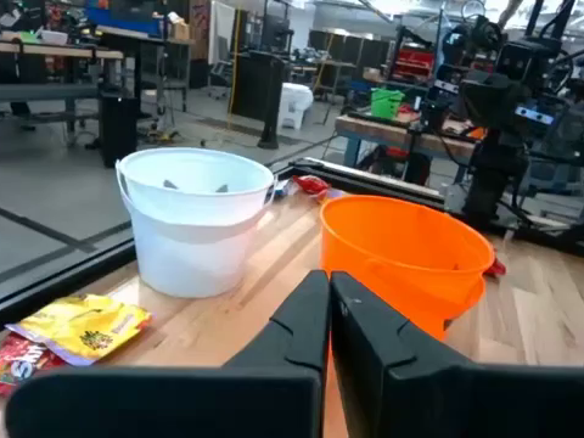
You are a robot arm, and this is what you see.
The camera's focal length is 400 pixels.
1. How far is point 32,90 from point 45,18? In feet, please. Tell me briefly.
Approximately 2.2 feet.
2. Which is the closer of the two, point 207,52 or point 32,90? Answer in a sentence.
Point 32,90 is closer to the camera.
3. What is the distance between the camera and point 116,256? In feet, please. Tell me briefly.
Close to 1.3 feet.
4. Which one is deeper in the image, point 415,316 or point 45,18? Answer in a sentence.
The more distant is point 45,18.
